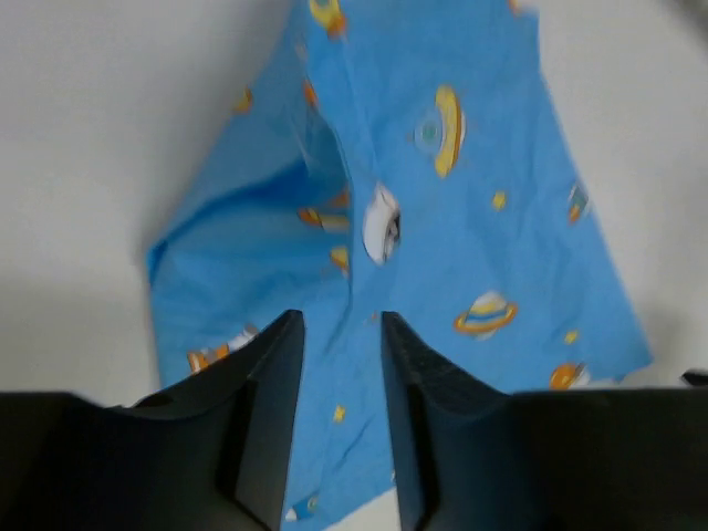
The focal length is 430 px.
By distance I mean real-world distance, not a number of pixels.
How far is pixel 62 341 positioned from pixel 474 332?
26.7 centimetres

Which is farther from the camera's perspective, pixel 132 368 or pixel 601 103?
pixel 601 103

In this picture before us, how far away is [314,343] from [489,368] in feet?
0.490

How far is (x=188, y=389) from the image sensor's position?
8.0 cm

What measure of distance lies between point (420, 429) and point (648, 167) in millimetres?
426

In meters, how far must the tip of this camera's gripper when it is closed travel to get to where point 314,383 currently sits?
0.150

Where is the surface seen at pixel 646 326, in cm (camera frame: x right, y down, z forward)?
(28.2, 5.4, 41.7)

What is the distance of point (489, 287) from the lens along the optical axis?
332mm

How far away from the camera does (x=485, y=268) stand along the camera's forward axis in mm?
328

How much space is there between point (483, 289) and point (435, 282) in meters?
0.045

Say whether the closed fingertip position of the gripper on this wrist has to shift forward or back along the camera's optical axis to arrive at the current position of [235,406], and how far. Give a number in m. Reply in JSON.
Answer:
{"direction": "back", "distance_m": 0.076}

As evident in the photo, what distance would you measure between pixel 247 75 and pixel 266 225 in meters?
0.086

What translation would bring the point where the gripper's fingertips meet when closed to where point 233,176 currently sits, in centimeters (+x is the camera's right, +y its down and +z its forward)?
(-6.2, -6.9, 8.8)

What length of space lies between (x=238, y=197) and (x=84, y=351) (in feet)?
0.386

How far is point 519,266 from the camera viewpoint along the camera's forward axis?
0.341 metres

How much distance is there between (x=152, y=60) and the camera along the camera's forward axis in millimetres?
227

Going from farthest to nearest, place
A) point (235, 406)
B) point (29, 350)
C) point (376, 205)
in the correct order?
point (29, 350) > point (376, 205) > point (235, 406)

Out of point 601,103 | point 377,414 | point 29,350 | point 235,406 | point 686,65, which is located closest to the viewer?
point 235,406

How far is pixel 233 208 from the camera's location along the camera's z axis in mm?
244

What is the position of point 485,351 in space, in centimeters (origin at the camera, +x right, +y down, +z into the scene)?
(10.0, 6.2, 33.9)

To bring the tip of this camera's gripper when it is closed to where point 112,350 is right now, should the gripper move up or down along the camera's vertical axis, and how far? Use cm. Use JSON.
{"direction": "down", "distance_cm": 2.7}

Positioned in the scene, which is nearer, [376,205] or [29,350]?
[376,205]

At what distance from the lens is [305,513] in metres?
0.293

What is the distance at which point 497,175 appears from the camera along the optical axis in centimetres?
32.2

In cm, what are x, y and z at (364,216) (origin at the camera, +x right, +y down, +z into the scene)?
(0.3, -2.1, 16.2)

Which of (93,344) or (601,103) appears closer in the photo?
(93,344)

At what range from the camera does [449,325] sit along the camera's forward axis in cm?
32.2
